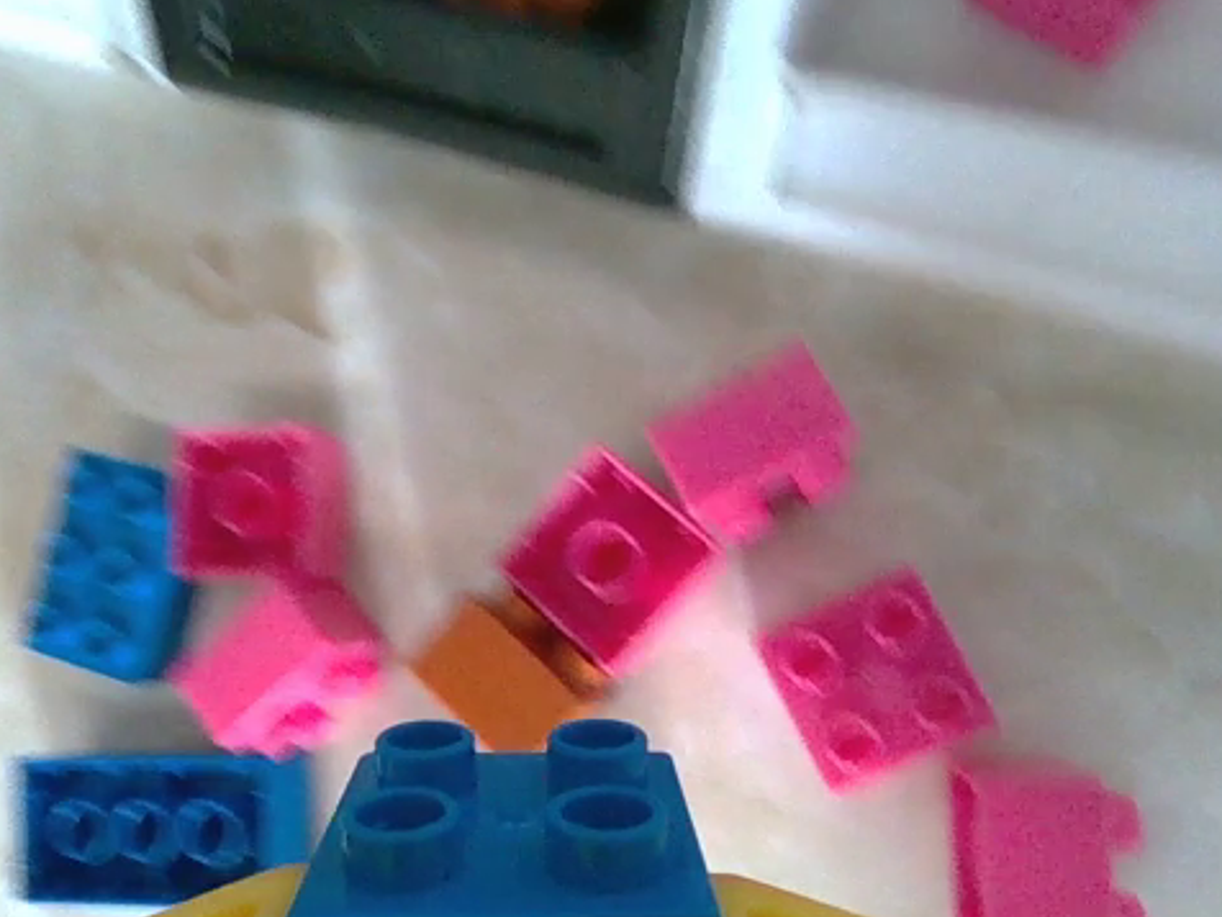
In photo terms, if a rope tied to the blue lego seen at x=111, y=610 is pulled leftwards, does the blue lego seen at x=111, y=610 move toward the centre or away from the centre?
Away from the centre
For a loop over y counting down from height-1 in top-left-origin pixel coordinates, which is reached first, the pink lego seen at x=1041, y=830 or the blue lego seen at x=111, y=610?
The pink lego
Tap the orange brick seen at x=507, y=674 on its left side, camera view. Does the orange brick seen at x=507, y=674 end up closer or farther, relative to the pink lego seen at x=1041, y=830?
Closer
After a horizontal flip of the image, would the pink lego seen at x=1041, y=830 sit on the right side of the blue lego seen at x=111, y=610?
No
